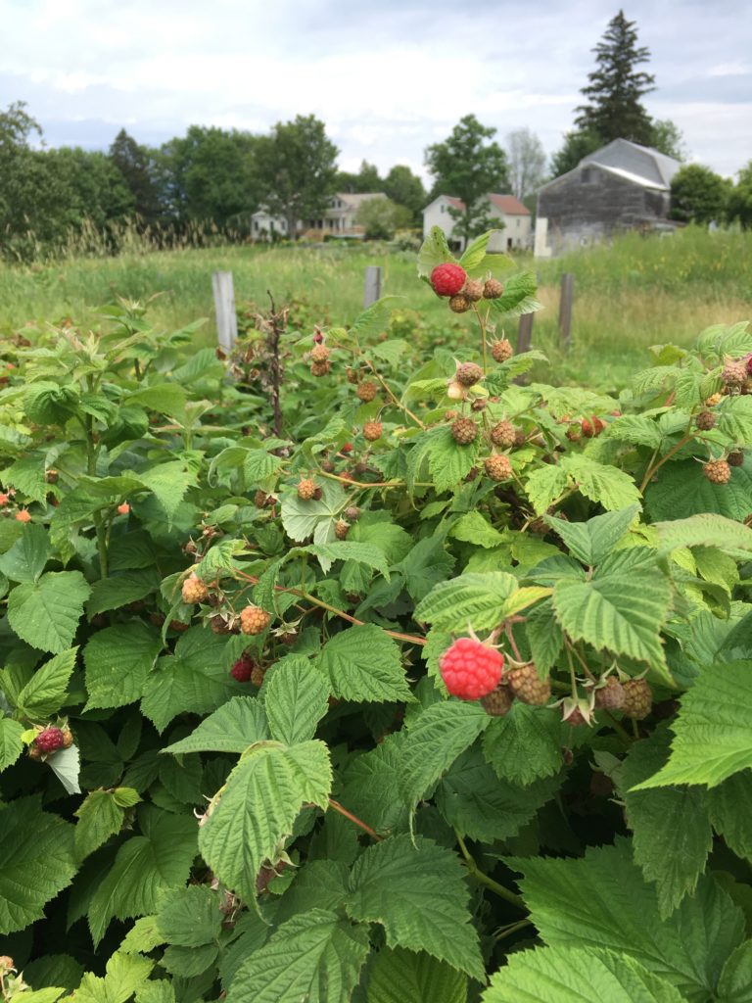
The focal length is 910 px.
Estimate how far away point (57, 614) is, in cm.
32.3
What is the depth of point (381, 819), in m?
0.310
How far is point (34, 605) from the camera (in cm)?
32.3
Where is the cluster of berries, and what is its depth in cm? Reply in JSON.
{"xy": [528, 685], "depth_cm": 29.4}
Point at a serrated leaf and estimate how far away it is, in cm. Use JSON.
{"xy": [666, 826], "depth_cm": 29.9}
